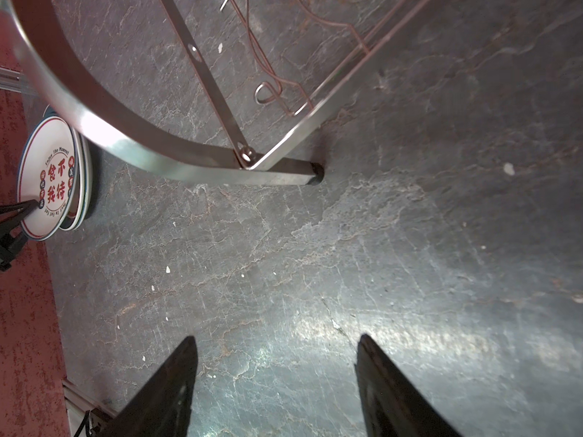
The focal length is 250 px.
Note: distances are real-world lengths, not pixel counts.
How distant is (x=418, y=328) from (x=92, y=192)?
0.490m

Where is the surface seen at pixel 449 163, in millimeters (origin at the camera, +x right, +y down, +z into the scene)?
(90, -29, 147)

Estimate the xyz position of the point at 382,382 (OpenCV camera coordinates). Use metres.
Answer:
(0.027, 0.045, 0.075)

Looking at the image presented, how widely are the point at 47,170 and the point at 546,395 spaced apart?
2.155ft

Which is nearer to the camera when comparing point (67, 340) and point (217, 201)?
point (217, 201)

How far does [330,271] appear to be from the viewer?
191 mm

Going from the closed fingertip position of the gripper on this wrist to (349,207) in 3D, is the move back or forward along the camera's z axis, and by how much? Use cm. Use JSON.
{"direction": "forward", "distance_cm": 8.2}

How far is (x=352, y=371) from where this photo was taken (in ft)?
0.624

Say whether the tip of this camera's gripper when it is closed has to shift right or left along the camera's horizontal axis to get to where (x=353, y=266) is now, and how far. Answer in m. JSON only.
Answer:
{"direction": "right", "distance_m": 0.051}

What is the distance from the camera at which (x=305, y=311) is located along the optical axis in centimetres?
20.6

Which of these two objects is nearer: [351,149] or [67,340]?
[351,149]

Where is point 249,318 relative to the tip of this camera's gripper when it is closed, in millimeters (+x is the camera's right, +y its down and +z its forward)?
(-35, 41, 142)

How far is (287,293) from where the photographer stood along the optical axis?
212 mm

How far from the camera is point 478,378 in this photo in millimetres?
152

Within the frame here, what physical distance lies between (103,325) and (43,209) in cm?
22.0

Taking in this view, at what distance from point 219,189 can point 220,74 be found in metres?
0.101

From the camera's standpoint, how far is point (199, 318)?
27.7 centimetres

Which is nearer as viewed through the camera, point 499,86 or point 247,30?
point 499,86

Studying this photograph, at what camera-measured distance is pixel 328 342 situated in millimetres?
197

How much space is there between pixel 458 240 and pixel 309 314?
11.6 centimetres

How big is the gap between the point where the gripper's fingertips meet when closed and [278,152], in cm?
7.8

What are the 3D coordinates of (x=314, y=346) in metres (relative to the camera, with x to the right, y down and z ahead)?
(0.018, 0.098, 0.204)

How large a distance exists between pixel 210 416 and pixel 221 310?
0.429ft

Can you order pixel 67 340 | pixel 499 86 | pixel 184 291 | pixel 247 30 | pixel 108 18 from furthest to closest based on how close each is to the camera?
pixel 67 340 → pixel 108 18 → pixel 184 291 → pixel 247 30 → pixel 499 86

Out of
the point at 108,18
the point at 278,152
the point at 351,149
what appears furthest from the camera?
the point at 108,18

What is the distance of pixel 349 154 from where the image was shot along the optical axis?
0.174 meters

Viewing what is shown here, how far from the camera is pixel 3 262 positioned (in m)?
0.373
